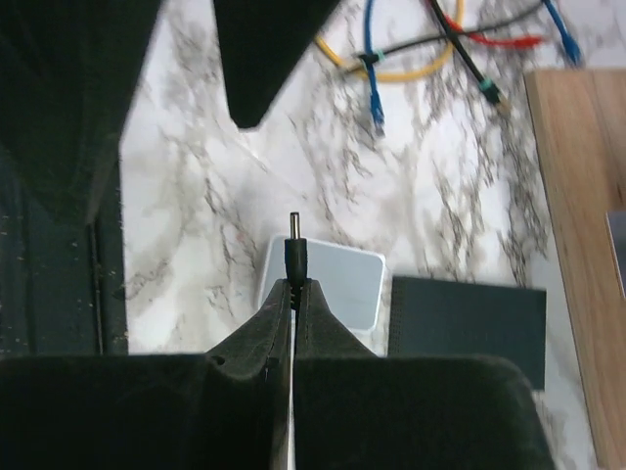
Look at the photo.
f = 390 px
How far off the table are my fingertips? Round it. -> The drop is 18 centimetres.
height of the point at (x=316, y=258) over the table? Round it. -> Its height is 2 centimetres.
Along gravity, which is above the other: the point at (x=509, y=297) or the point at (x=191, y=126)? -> The point at (x=509, y=297) is higher.
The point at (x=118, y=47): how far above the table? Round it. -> Its height is 26 centimetres.
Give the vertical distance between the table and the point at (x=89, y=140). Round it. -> It's 25 centimetres up.
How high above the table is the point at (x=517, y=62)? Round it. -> Its height is 0 centimetres.
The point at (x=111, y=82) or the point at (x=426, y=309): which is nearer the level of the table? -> The point at (x=426, y=309) is lower.
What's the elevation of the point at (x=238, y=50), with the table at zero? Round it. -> It's 18 centimetres up.
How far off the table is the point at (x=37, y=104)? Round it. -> It's 25 centimetres up.
